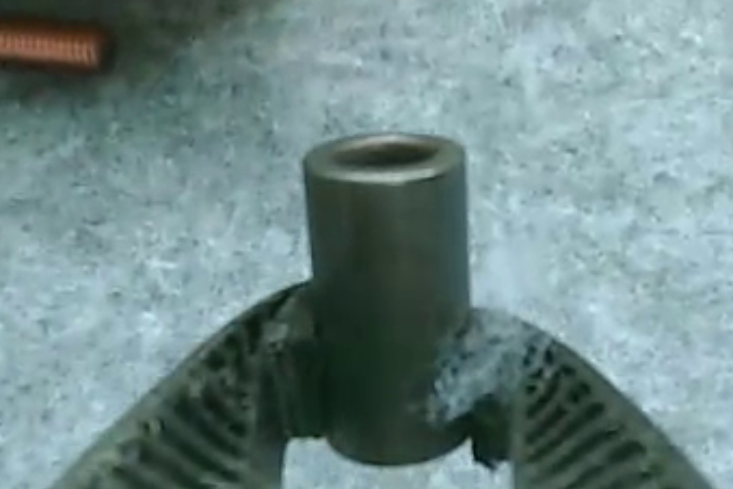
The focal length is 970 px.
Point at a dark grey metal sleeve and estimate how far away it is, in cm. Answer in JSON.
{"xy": [383, 193], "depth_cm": 10.6}
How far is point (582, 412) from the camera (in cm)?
10.3
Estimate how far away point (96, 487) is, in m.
0.09
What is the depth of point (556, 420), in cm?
10.2
